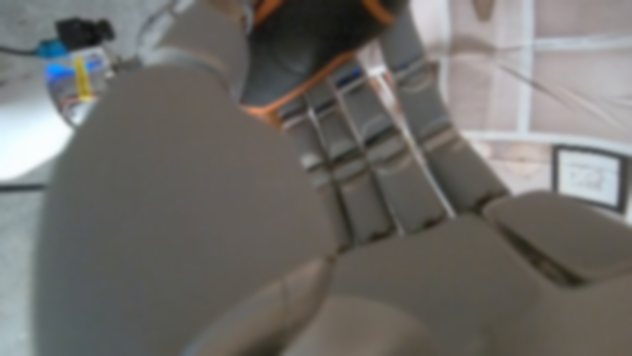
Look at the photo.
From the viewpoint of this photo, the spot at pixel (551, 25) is 46.8 centimeters away.
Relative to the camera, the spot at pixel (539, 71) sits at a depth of 50.8 centimeters.
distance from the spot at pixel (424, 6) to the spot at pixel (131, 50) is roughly 67.2 centimeters
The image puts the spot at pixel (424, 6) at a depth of 59.6 centimeters.
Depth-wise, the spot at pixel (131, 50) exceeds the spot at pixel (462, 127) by 12.4 centimeters.
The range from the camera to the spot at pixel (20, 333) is 69.5 centimeters.
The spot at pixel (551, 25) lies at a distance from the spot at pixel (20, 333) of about 115.5 centimeters.
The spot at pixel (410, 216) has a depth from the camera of 10.6 centimeters.
